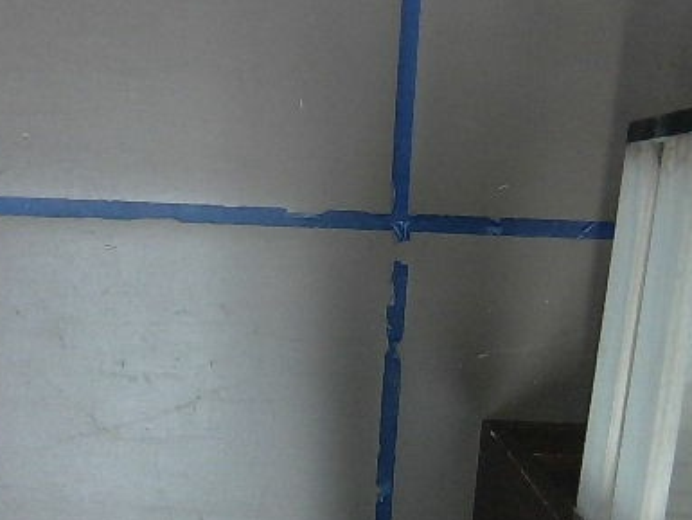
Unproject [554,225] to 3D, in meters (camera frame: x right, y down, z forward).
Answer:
(0.115, -0.019, 0.467)

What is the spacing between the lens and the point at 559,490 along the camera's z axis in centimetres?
39.1

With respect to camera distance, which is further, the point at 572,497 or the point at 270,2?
the point at 270,2

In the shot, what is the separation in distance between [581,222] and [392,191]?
107 millimetres

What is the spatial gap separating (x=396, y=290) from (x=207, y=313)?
105 millimetres

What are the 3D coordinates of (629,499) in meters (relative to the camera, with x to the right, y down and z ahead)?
(0.116, 0.098, 0.340)

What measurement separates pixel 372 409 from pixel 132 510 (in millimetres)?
150

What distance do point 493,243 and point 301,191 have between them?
11.0 cm

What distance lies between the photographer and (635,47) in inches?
18.00

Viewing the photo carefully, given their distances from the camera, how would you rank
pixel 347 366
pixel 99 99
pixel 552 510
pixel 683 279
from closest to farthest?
pixel 683 279 → pixel 552 510 → pixel 99 99 → pixel 347 366

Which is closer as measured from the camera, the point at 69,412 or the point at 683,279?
the point at 683,279

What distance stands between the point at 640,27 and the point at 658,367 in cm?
21.0

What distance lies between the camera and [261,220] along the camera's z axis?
17.85 inches

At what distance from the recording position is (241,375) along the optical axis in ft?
1.523

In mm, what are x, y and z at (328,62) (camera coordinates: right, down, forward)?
(-10, -104, 446)

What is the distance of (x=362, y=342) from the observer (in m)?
0.467

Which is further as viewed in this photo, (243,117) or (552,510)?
(243,117)

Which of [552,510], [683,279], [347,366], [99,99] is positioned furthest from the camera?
[347,366]

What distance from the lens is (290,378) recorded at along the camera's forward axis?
0.467m

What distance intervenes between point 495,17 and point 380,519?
287 millimetres

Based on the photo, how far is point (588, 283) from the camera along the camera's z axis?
472 mm

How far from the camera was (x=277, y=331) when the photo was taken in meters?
0.462

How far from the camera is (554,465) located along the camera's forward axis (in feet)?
1.379
